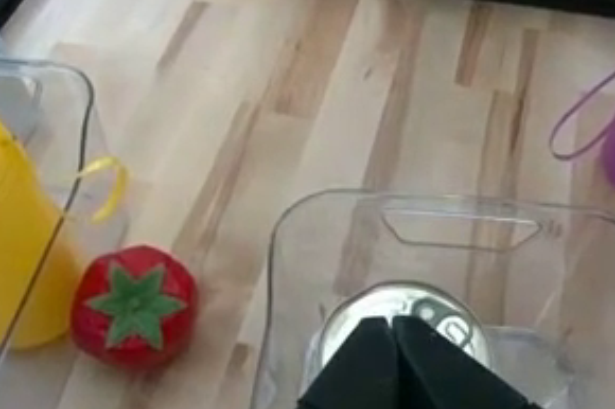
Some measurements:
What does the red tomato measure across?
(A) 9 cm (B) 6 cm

(B)

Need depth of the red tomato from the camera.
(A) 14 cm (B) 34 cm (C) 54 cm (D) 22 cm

(B)

